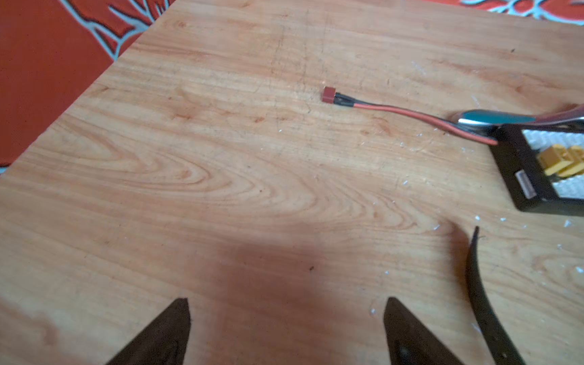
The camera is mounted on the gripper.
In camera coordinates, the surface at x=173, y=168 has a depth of 18.1cm.
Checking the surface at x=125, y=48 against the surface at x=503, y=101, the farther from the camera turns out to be the surface at x=125, y=48.
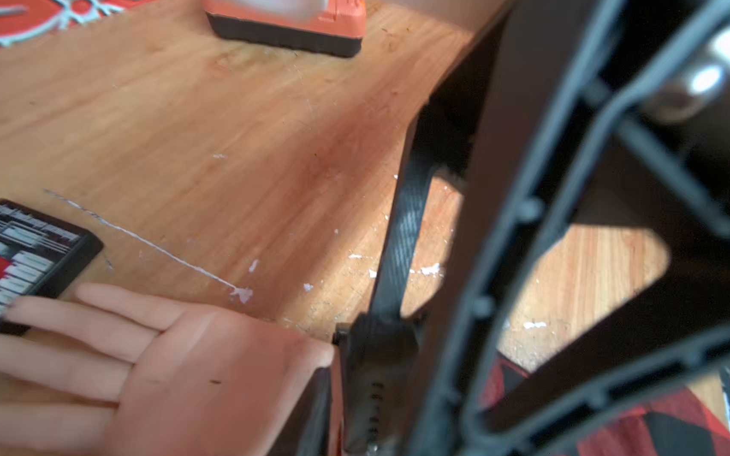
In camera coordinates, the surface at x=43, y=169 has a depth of 23.2cm.
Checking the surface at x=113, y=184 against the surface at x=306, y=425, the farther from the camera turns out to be the surface at x=113, y=184.
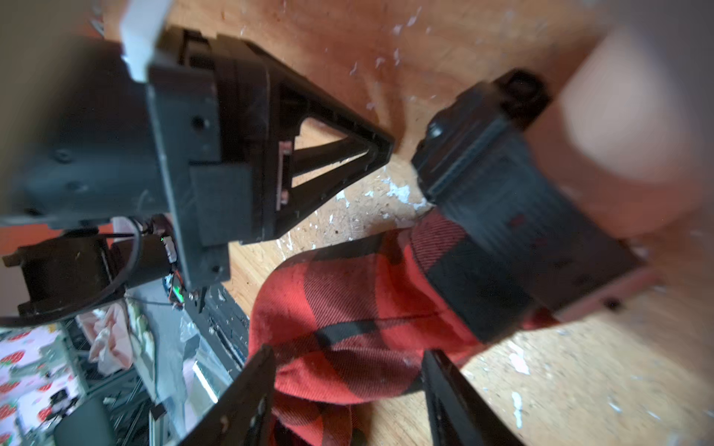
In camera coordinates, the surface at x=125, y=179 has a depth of 7.8cm.
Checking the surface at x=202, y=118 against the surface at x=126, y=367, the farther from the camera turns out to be the surface at x=126, y=367.
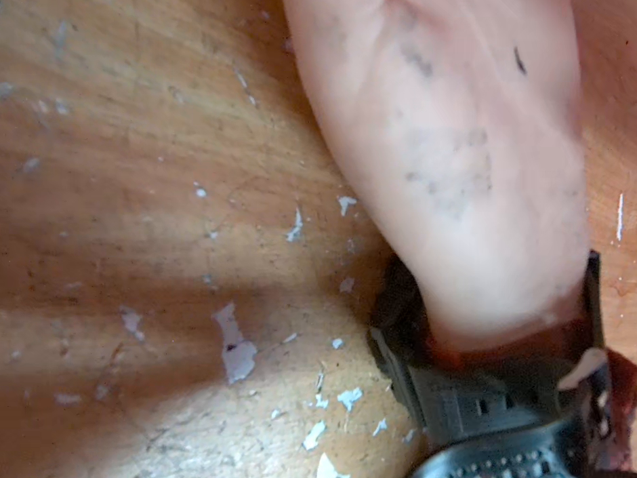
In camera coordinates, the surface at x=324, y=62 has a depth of 9.5cm.
